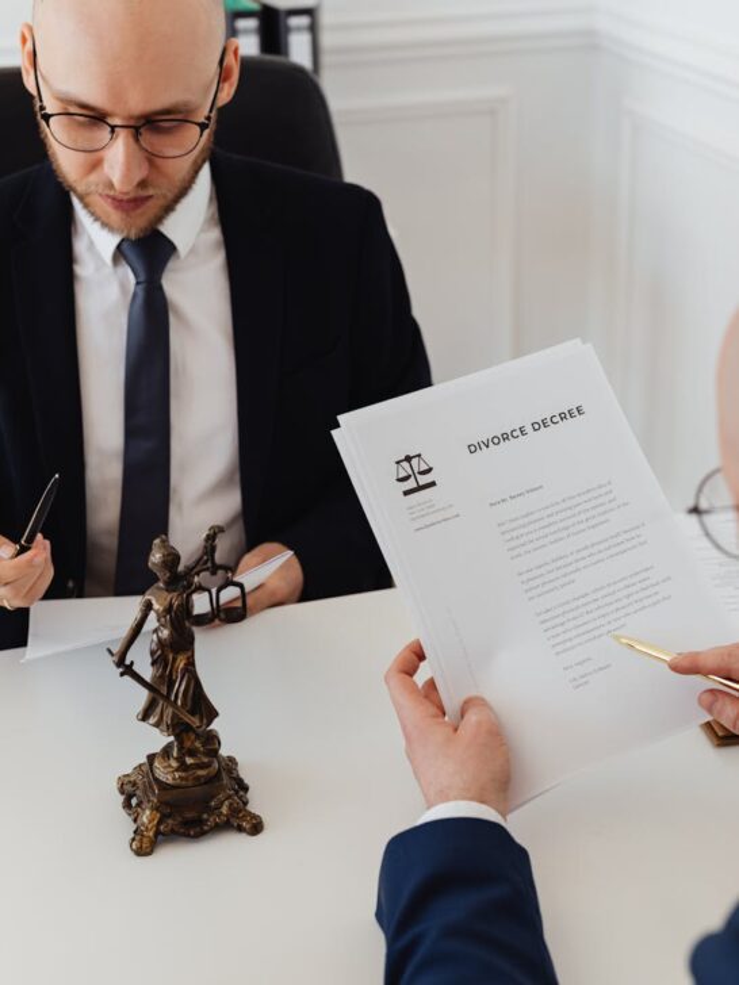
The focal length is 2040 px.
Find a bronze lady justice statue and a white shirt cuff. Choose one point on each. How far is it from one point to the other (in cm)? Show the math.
Bronze lady justice statue: at (182, 708), depth ≈ 151.1 cm
White shirt cuff: at (462, 812), depth ≈ 144.4 cm
Offset in the image plane ≈ 21.5 cm
Depth offset = 151.1 − 144.4 = 6.7 cm
Straight-line distance = √(offset in the image plane² + depth offset²) = √(21.5² + 6.7²) = 22.5 cm
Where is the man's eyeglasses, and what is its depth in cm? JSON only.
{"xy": [145, 131], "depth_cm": 186.8}
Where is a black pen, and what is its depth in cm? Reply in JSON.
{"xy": [38, 518], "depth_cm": 165.2}
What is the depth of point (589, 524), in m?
1.537
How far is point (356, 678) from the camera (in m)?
1.711
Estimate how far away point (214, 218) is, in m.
2.042
